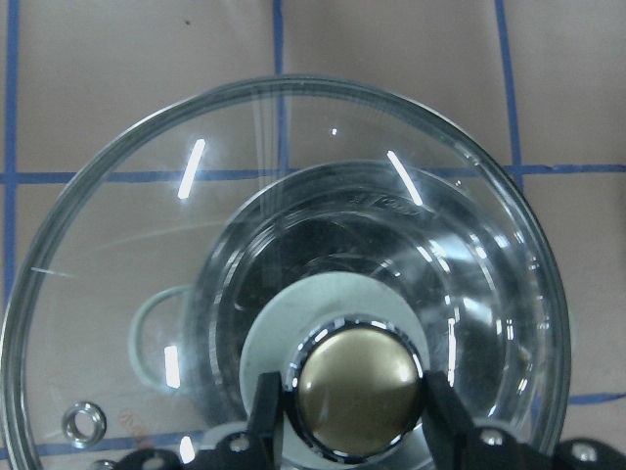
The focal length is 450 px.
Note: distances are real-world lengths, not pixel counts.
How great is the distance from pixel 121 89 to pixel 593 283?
1.653 feet

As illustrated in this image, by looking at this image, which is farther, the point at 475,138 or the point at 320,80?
the point at 475,138

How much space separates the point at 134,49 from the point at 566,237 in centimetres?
46.6

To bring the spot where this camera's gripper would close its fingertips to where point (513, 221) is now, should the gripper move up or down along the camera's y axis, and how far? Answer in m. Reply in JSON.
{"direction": "up", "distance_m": 0.064}

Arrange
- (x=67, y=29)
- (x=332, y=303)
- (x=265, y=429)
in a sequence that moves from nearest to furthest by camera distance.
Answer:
(x=265, y=429) < (x=332, y=303) < (x=67, y=29)

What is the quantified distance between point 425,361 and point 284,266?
3.14 inches

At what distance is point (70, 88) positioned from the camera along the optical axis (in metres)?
0.415

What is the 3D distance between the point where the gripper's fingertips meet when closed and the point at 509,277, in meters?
0.109

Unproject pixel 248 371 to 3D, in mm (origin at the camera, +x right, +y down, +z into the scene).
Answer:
(-26, 51, 169)

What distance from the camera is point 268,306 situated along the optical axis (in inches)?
6.69

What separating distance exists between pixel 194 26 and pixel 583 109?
1.347ft

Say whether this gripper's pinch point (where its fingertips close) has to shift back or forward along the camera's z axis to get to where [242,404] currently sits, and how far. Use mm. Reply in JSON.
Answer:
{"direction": "forward", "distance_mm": 46}

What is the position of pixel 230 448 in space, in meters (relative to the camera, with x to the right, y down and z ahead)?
(-0.021, 0.053, 0.111)

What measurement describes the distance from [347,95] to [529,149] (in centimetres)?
33.2

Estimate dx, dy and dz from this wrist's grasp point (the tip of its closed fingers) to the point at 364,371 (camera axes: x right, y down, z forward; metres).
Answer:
(0.002, -0.017, -0.024)

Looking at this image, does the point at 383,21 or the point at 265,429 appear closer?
the point at 265,429

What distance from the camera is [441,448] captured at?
0.356 ft

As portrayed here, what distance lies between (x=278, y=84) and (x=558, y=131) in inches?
15.16

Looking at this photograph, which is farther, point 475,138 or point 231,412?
point 475,138

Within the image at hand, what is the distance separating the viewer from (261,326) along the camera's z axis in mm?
169

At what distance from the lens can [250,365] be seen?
0.555 feet

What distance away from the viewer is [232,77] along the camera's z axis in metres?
0.436

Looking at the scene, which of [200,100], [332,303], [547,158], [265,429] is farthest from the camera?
[547,158]

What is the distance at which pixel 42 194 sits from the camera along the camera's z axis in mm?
405

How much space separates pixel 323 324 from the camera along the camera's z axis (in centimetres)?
14.4

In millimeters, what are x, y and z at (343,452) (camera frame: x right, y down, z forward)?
(8, 66, 136)

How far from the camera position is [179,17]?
43.5 centimetres
